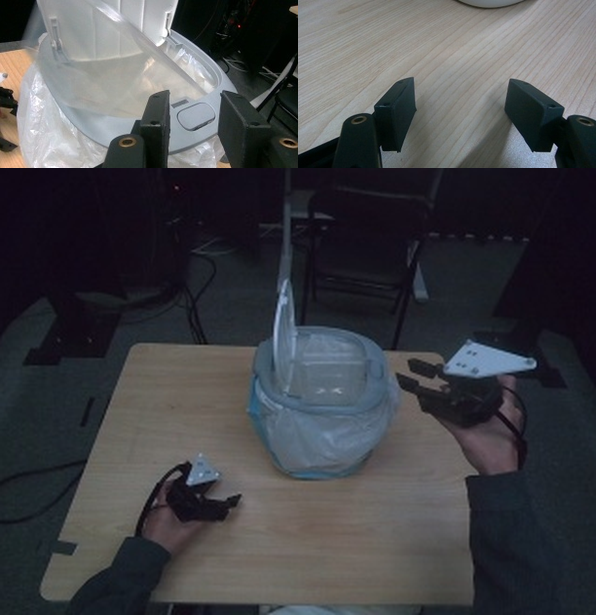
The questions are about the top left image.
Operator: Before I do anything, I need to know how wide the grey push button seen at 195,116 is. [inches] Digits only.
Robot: 0.8
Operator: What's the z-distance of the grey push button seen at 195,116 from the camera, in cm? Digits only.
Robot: 18.8
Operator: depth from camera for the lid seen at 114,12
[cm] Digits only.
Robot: 23.8
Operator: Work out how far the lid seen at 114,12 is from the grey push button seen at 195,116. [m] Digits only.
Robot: 0.151
